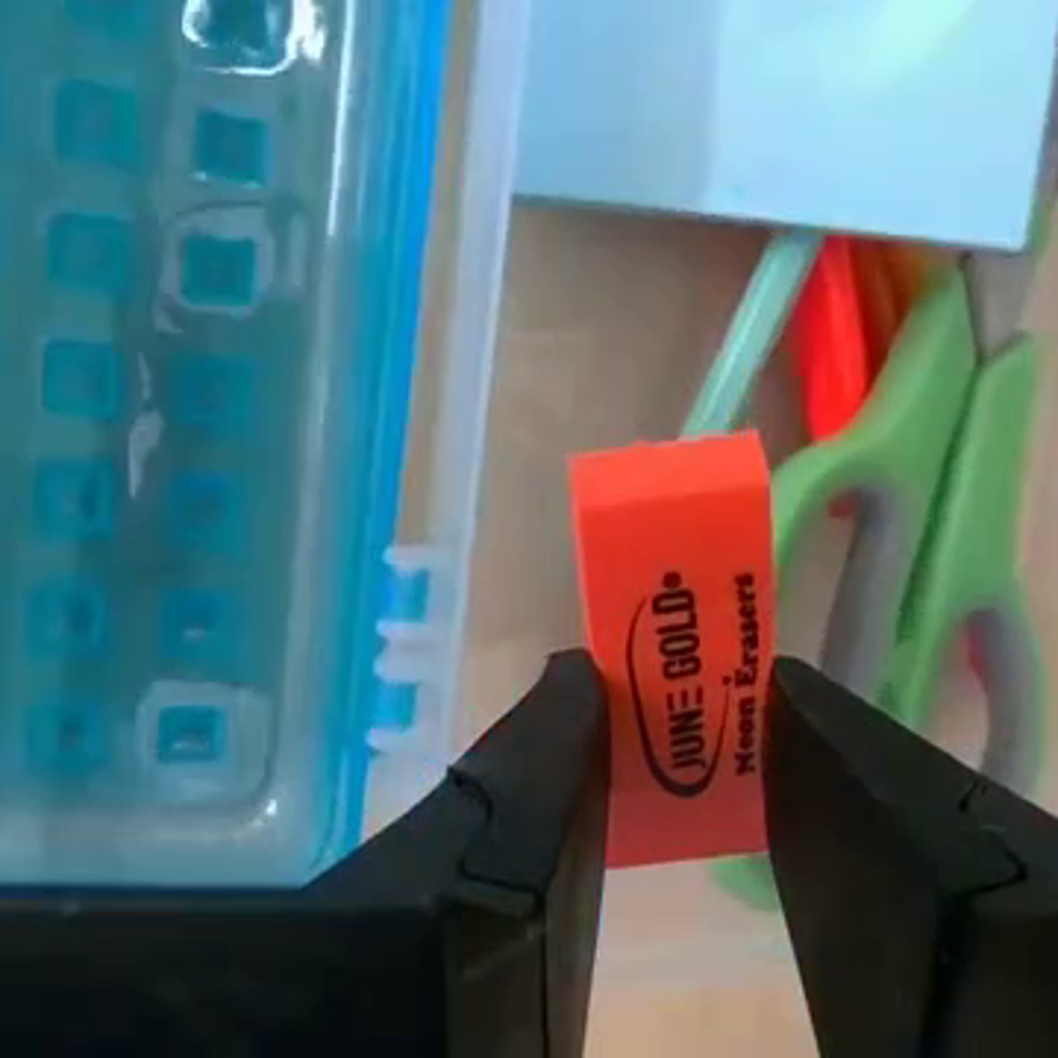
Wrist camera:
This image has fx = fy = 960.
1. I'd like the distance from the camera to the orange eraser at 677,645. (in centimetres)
Its depth is about 9cm.
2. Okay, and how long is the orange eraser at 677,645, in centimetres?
Around 4cm long.
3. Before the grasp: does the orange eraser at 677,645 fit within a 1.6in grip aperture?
Yes.
